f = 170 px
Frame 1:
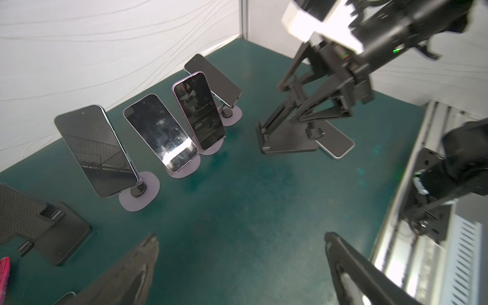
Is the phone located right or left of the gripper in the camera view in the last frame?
left
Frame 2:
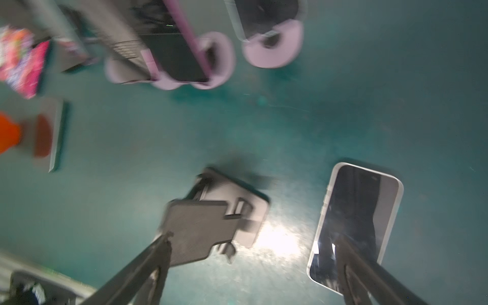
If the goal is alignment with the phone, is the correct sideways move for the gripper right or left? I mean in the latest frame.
right
